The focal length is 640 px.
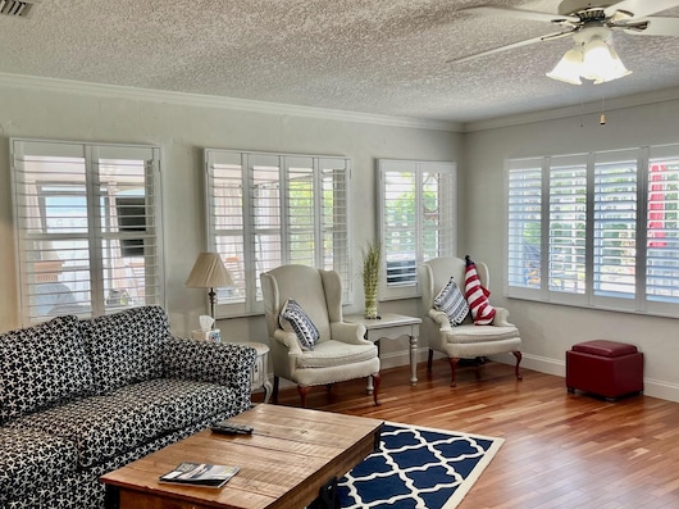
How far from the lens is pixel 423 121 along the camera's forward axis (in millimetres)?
6389

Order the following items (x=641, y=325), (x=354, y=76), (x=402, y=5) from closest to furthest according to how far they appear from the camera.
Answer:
1. (x=402, y=5)
2. (x=354, y=76)
3. (x=641, y=325)

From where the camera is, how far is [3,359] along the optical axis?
3406 millimetres

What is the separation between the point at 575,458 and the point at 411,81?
8.99 ft

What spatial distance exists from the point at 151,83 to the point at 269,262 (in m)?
1.69

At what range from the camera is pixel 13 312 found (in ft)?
14.5

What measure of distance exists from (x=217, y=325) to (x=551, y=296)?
305 cm

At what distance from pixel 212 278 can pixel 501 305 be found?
3105 mm

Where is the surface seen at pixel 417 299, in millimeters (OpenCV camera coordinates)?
(784, 453, 6461)

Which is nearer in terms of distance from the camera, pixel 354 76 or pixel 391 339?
pixel 354 76

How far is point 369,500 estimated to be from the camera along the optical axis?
3.35 meters

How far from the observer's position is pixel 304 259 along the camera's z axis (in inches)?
223

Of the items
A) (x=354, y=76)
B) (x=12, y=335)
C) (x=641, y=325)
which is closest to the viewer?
(x=12, y=335)

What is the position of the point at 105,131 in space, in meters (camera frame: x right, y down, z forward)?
(-1.69, -0.89, 4.74)

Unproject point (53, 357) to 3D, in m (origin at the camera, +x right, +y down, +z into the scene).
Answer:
(-1.57, 0.56, 3.60)

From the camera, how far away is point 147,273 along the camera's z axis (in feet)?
16.1

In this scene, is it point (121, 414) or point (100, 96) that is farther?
point (100, 96)

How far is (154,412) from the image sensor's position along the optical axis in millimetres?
3455

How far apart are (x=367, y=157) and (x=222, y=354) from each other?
2736mm

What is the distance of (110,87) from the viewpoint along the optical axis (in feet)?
15.4

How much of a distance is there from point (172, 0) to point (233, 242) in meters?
2.64

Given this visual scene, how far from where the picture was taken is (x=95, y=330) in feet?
13.0

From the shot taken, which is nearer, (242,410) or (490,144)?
(242,410)
